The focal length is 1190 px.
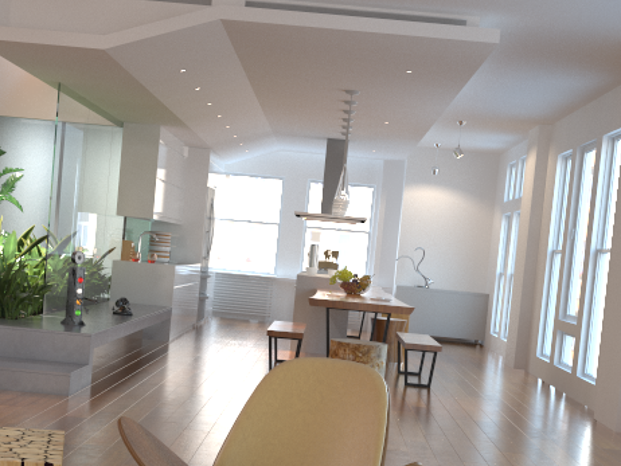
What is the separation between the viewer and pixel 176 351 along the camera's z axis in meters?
11.6

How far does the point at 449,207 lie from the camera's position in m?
17.2

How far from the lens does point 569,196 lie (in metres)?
11.8

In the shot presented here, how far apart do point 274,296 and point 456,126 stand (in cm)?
470

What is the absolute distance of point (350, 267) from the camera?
58.5 ft

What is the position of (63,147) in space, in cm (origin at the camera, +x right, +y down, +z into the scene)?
(-207, -71, 1007)

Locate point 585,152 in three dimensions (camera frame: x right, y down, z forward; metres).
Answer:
(2.63, -0.76, 11.58)

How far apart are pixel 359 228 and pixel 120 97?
786 cm

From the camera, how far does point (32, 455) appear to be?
2.89 m

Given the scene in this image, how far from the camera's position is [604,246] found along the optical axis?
10525 millimetres

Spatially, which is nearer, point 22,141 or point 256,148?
point 22,141

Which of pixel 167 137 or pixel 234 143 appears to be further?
pixel 234 143

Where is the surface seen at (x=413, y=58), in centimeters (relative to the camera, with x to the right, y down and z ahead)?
(73, -124, 868)

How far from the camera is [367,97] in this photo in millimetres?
10975

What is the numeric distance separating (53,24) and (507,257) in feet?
28.6

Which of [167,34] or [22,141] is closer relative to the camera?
[167,34]

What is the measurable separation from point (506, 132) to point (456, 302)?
3.26 m

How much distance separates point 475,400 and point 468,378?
1965mm

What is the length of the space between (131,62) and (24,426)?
309 centimetres

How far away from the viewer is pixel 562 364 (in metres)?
11.5

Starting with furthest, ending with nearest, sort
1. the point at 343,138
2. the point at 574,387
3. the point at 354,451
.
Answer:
the point at 343,138 > the point at 574,387 > the point at 354,451

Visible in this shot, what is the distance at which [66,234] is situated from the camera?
34.2 ft

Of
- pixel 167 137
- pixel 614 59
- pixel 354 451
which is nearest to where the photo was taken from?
pixel 354 451
